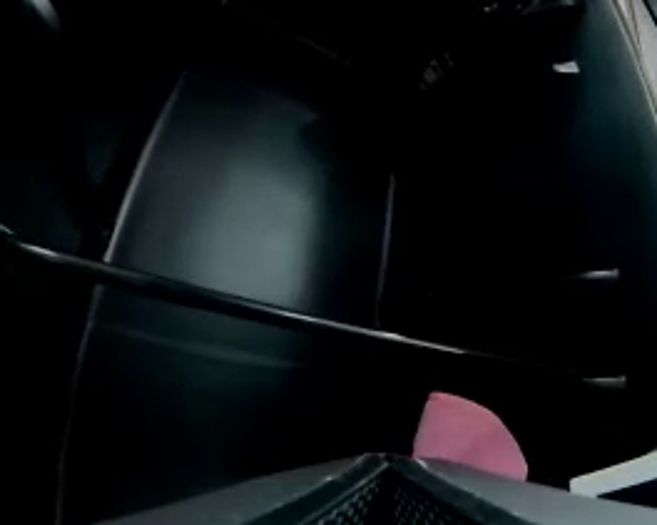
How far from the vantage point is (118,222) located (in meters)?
0.32

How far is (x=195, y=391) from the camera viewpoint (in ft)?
1.06

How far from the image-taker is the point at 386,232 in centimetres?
45.7

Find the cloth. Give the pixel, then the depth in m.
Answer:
(466, 434), 0.201 m

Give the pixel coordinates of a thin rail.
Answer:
(215, 299)

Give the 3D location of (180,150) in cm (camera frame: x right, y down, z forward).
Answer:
(-14.9, -11.1, 36.3)

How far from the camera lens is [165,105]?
0.36 metres

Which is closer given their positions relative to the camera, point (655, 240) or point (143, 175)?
point (655, 240)

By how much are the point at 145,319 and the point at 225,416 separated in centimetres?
11.2

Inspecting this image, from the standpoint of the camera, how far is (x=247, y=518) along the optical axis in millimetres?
73

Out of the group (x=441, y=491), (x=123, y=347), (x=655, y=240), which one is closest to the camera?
(x=441, y=491)

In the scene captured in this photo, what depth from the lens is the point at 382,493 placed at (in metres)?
0.10

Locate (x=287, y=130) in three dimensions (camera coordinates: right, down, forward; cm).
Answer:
(-5.0, -15.3, 42.9)

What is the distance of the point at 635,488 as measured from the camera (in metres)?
0.07

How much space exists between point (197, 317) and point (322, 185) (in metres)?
0.20

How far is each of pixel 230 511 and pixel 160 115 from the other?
373 millimetres

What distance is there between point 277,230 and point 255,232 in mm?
25

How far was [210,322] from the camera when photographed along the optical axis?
0.35m

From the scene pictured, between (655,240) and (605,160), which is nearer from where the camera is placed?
(655,240)
